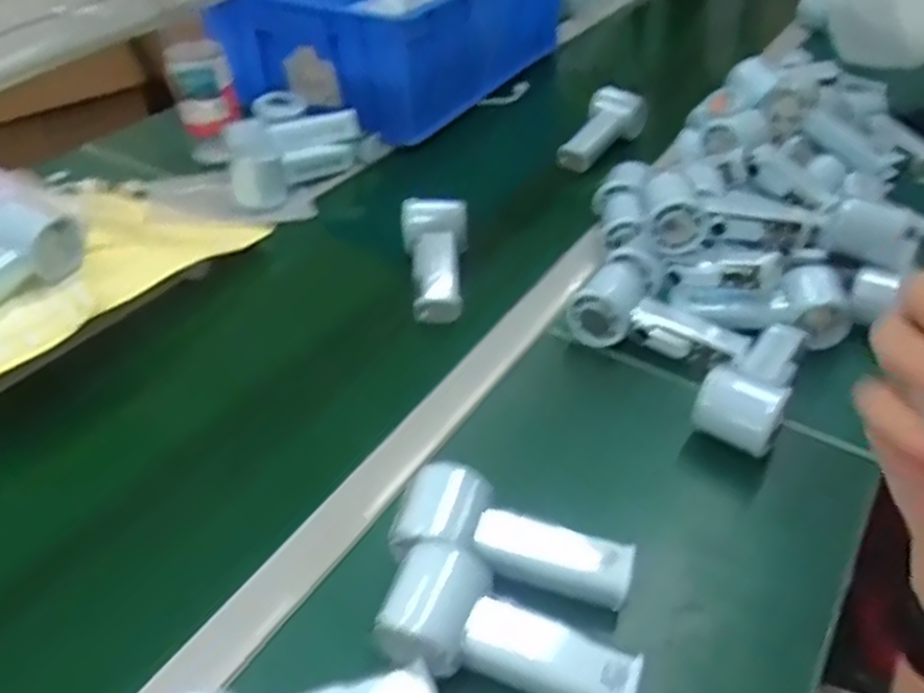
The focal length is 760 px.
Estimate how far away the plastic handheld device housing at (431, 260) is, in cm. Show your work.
Endpoints: (434, 199), (434, 324)
Real size ≈ 12.1 cm
Size in the image = 324 - 199 = 125 px
Depth = focal length × real size / size in the image = 760 × 12.1 / 125 = 73.6 cm
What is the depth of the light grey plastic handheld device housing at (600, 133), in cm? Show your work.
Endpoints: (630, 91), (577, 173)
Real size ≈ 12.5 cm
Size in the image = √((630 - 577)² + (173 - 91)²) = 98 px
Depth = focal length × real size / size in the image = 760 × 12.5 / 98 = 96.9 cm
